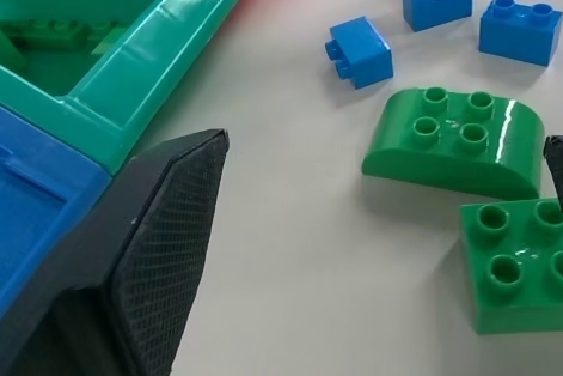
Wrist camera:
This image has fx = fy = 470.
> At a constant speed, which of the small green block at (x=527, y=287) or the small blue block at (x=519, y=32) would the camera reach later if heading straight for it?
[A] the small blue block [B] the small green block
A
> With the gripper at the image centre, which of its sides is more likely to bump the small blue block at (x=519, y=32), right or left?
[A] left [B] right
B
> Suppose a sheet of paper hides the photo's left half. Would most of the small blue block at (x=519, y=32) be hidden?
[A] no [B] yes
A
